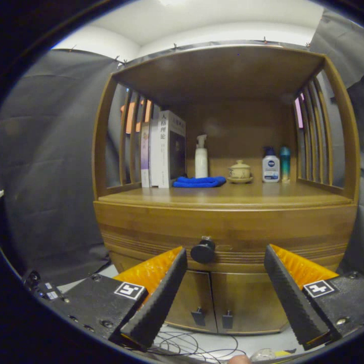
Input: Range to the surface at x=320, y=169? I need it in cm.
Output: 29.5 cm
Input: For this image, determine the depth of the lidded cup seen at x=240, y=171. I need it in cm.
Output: 49.0 cm
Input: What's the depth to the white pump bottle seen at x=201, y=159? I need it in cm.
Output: 56.2 cm
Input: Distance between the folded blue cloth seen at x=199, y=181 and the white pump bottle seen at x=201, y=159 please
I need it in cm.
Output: 12.9 cm
